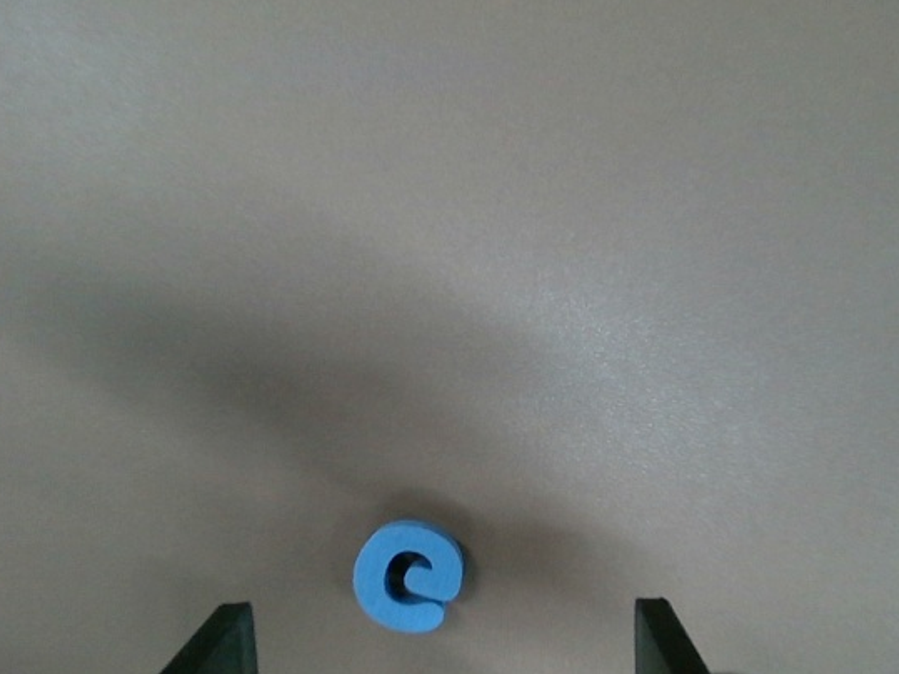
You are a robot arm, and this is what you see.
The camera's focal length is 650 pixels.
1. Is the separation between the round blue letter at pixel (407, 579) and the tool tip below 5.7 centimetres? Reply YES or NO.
YES
